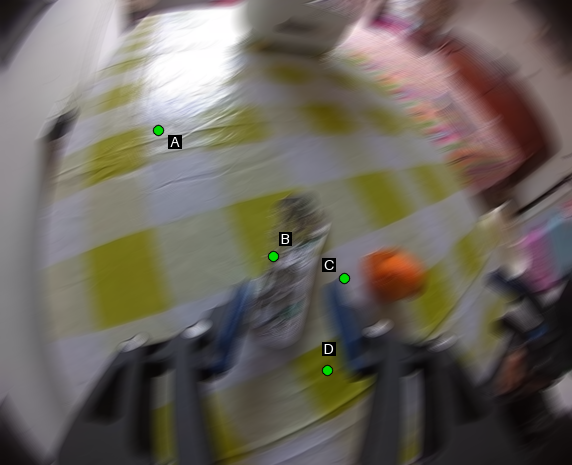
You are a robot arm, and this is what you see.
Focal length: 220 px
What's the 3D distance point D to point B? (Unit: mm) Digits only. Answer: 84
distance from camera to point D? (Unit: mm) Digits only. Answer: 124
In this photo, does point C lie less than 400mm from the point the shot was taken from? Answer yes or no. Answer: yes
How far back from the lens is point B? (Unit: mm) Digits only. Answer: 134
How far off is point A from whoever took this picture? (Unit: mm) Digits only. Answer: 161
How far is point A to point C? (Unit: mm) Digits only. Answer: 204
